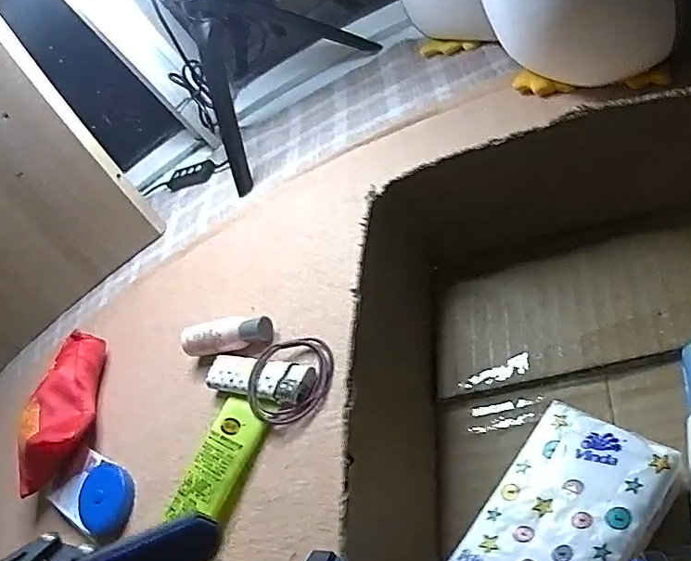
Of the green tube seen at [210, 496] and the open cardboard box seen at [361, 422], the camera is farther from the green tube.
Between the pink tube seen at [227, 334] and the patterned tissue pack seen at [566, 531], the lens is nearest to the patterned tissue pack.
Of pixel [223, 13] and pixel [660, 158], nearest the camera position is pixel [660, 158].
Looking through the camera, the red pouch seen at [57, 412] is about 40.7cm away.
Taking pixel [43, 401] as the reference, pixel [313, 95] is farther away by 13.7cm.
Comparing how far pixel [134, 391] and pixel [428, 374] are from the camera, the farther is pixel [134, 391].
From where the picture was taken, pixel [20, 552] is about 17.3cm away.
